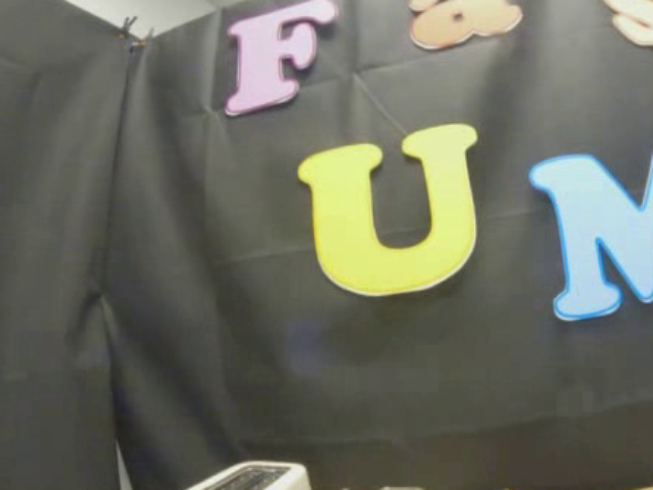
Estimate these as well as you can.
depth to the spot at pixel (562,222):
75.3 cm.
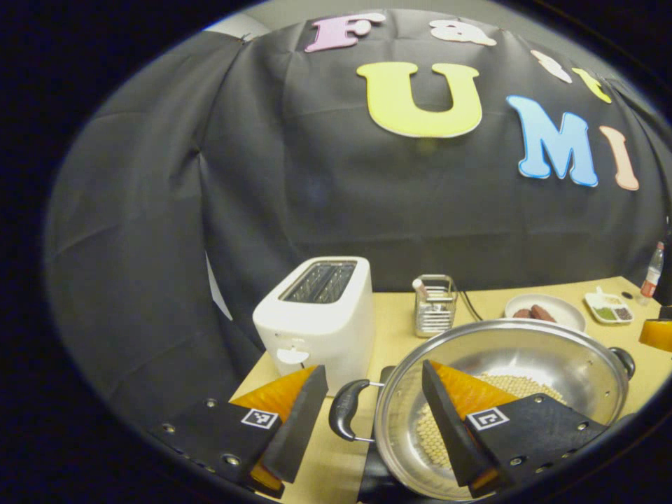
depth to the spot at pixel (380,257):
59.2 cm.
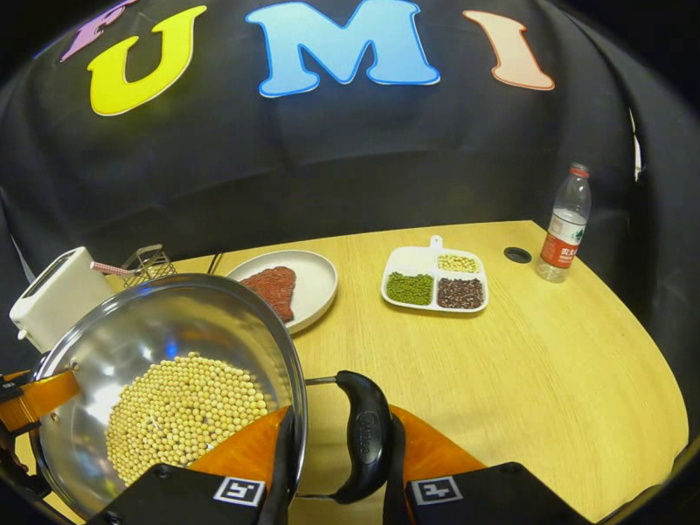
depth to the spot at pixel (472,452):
19.2 cm.
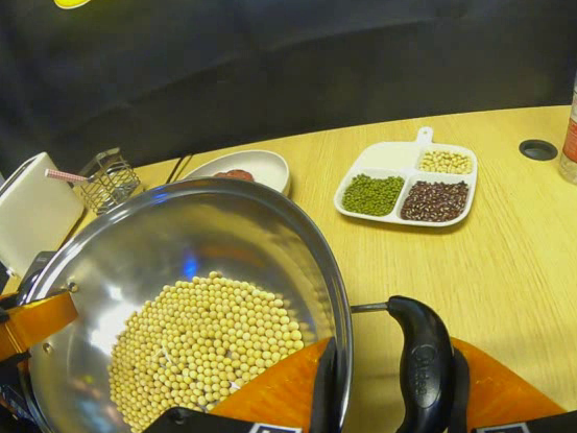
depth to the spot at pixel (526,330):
20.5 cm.
